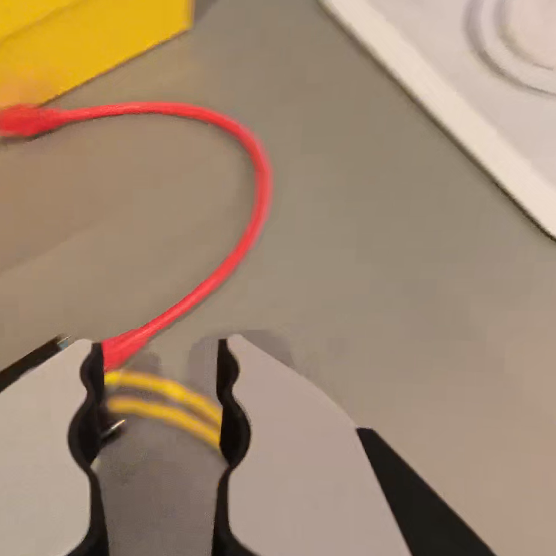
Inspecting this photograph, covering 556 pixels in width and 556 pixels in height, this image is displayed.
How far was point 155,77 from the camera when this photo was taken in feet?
0.971

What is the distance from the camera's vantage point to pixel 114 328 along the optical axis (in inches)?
9.10

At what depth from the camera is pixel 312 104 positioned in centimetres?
30.2

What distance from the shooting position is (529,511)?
22.9 cm

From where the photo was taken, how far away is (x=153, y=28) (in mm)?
291

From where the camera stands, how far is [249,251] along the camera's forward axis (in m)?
0.260

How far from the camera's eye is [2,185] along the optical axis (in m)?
0.253

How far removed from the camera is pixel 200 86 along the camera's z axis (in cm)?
29.7

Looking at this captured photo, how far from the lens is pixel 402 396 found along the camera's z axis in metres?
0.241
